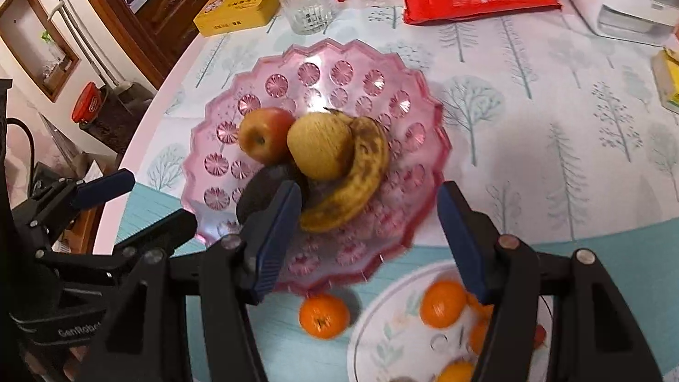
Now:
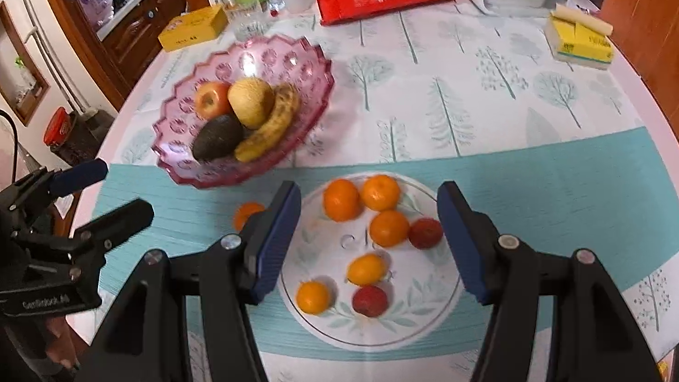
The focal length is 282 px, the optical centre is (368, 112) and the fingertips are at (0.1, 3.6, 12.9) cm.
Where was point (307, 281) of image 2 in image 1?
out of view
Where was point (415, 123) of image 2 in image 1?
[530, 190]
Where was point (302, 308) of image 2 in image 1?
out of view
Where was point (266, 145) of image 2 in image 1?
[342, 219]
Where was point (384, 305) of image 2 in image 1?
out of view
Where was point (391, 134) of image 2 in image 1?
[503, 205]
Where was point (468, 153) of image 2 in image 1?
[582, 235]
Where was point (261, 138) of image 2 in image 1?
[336, 211]
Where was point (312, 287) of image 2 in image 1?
out of view
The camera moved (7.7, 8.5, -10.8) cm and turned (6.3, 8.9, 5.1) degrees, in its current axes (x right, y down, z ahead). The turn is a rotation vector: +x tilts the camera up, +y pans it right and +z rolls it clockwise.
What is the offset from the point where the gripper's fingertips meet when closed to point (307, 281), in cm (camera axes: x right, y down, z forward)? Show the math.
Same point in image 1: out of view, so can't triangulate
Estimated depth ~ 23.5 cm
Right of the camera ~ -6.0 cm
Down from the camera ~ 16.6 cm
Offset = (right, down, depth) - fingertips = (-6.0, 16.6, 23.5) - (0.1, 3.6, 12.9) = (-6.1, 13.0, 10.6) cm
Between the fingers? no
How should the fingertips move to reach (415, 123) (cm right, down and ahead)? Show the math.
Same point in image 1: (530, 190)
Lens distortion: too large to triangulate
Estimated depth ~ 37.7 cm
Right of the camera = (x - centre x) * depth / focal length = (415 - 368) * 37.7 / 282 = 6.3 cm
Down from the camera = (y - centre y) * depth / focal length = (123 - 112) * 37.7 / 282 = 1.5 cm
Offset = (right, down, depth) - fingertips = (6.3, 1.5, 37.7) - (0.1, 3.6, 12.9) = (6.2, -2.1, 24.8) cm
Between the fingers? no
